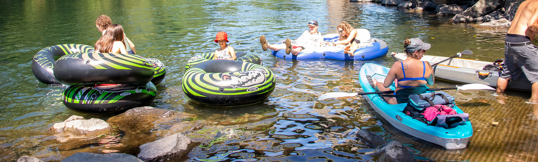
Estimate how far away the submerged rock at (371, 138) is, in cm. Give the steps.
Endpoints: (358, 130), (383, 145)
Physical size ~ 36.6 cm
Size in the image = sqrt((383 - 358)**2 + (145 - 130)**2) = 29 px
Focal length ~ 340 px
Depth = focal length * physical size / size in the image = 340 * 36.6 / 29 = 429.1 cm
